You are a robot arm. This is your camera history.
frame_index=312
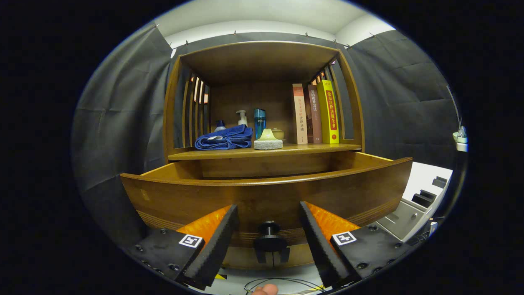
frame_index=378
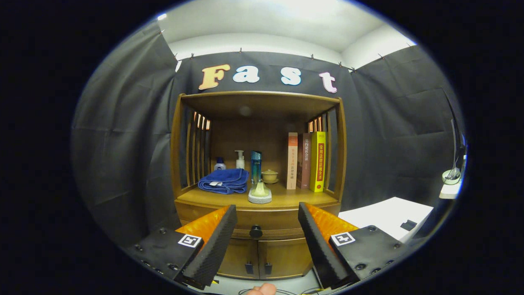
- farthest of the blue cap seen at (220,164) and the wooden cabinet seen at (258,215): the blue cap
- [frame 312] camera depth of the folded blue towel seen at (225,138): 44.2 centimeters
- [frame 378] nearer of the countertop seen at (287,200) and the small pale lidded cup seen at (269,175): the countertop
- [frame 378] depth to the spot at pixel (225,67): 118.8 centimeters
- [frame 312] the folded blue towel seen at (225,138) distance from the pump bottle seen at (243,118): 25.1 centimeters
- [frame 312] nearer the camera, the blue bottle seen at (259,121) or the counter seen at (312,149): the counter
